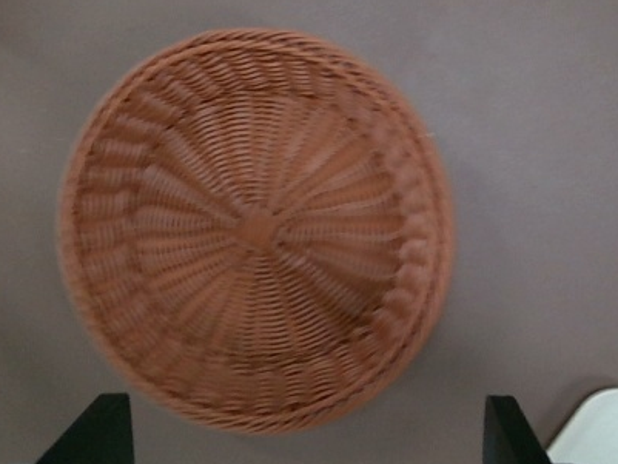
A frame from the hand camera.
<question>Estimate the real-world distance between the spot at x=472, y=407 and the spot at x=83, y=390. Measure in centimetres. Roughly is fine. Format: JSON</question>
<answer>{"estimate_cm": 32}</answer>
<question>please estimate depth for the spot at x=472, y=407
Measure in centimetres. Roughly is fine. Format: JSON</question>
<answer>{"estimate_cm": 46}</answer>
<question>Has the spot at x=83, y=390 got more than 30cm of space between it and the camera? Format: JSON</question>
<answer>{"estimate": true}</answer>
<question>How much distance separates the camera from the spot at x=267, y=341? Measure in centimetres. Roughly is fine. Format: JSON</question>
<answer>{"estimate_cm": 48}</answer>
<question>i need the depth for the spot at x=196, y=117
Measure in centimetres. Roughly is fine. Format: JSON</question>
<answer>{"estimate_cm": 48}</answer>
